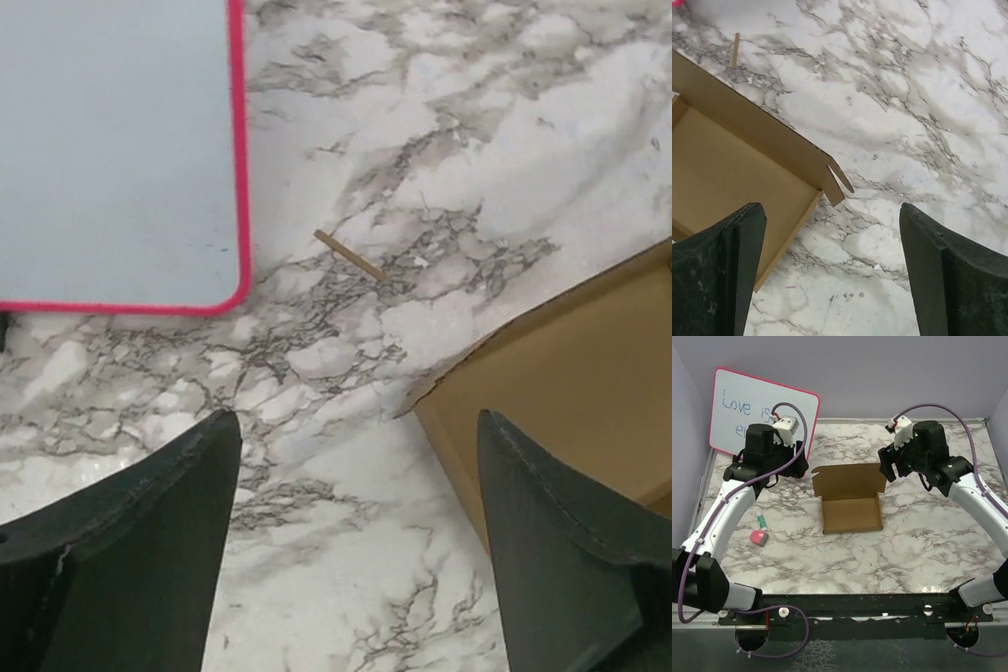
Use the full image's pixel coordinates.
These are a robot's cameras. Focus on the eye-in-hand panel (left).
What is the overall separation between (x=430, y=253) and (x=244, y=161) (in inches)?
5.58

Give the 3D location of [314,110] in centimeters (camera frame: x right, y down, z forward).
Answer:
(-1.3, -13.8, 38.5)

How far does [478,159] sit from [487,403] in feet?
0.506

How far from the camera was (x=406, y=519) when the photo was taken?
1.163ft

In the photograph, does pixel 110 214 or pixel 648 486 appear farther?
pixel 648 486

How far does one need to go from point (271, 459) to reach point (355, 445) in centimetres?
4.9

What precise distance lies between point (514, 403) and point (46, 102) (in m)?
0.282

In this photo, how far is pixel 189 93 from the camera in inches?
10.18

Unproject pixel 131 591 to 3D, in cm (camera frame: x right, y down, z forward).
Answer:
(-2.7, 3.4, 8.4)

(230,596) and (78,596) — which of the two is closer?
(78,596)

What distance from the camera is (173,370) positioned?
35.6 centimetres

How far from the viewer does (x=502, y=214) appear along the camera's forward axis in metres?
0.386

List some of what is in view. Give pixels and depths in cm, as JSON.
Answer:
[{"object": "box", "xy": [621, 374], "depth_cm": 37.4}]

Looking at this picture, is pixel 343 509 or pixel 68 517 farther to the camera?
pixel 343 509

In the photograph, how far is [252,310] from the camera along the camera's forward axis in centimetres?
36.5

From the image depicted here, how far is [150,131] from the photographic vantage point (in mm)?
268

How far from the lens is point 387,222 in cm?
37.9

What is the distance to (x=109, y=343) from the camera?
0.356 metres
